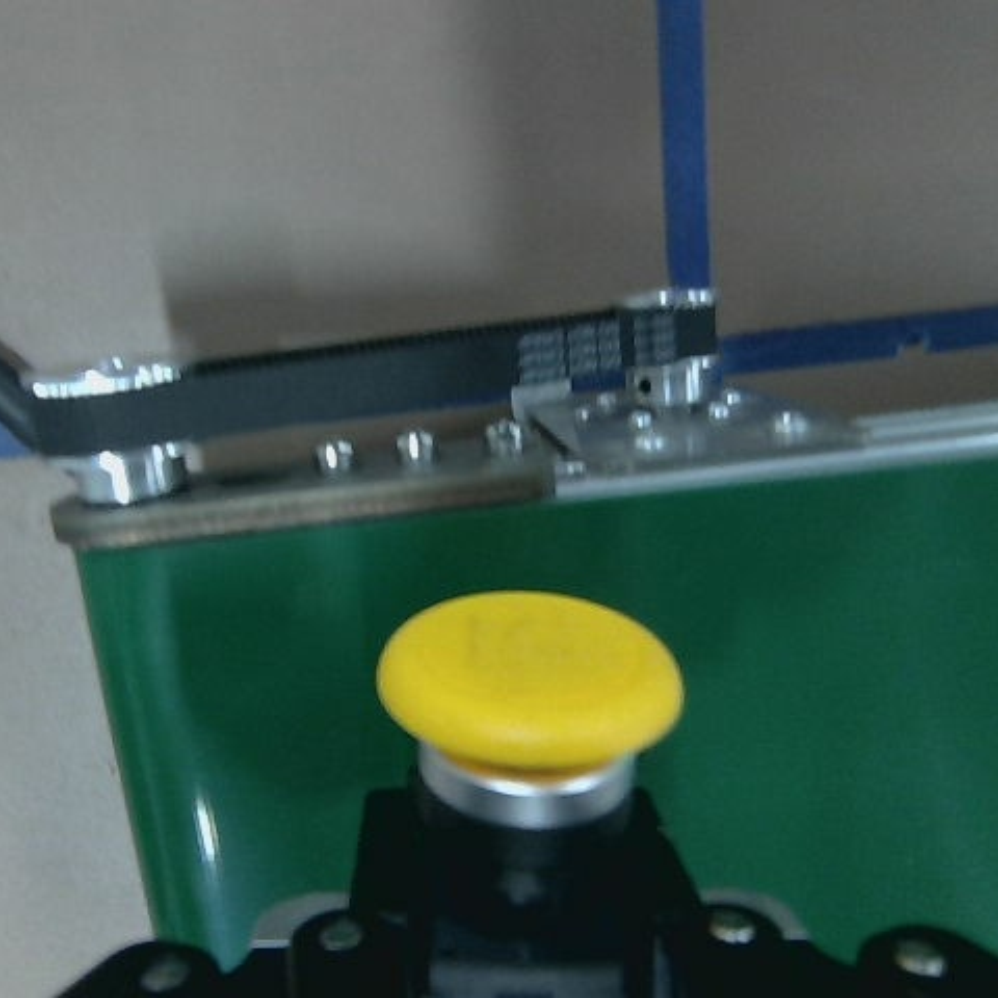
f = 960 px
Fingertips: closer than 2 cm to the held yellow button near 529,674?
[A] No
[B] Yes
A
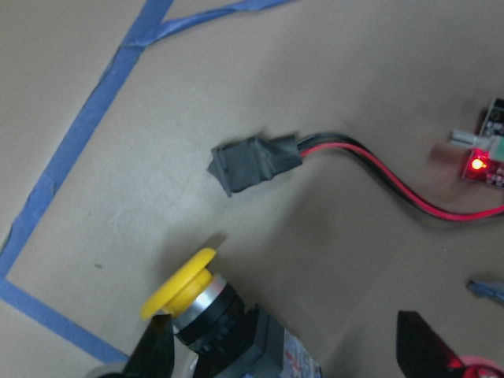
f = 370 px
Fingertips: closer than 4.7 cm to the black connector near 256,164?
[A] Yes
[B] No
B
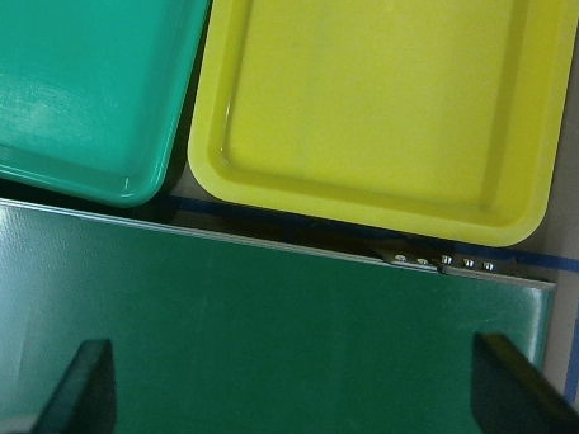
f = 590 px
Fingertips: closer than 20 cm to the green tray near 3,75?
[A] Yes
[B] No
B
